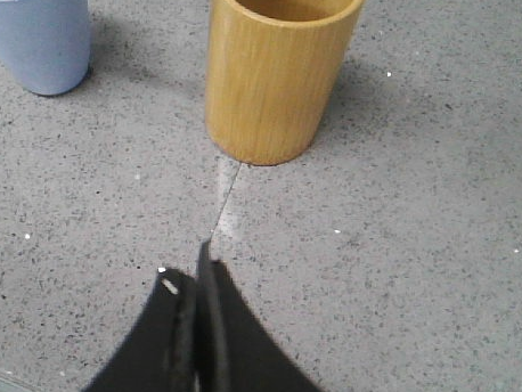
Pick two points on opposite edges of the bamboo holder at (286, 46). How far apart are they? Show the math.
Actual size ≈ 7.6 cm
Edge pixels: (211, 19), (339, 66)
Size in pixels = √((339 − 211)² + (66 − 19)²) = 136 px
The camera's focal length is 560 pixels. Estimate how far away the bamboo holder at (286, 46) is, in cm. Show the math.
Depth = focal length × actual size ÷ size in pixels = 560 × 7.6 ÷ 136 = 31.3 cm
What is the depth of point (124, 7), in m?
0.467
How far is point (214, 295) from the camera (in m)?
0.097
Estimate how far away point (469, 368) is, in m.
0.312
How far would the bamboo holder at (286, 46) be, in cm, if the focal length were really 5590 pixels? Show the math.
Depth = focal length × actual size ÷ size in pixels = 5590 × 7.6 ÷ 136 = 312.4 cm
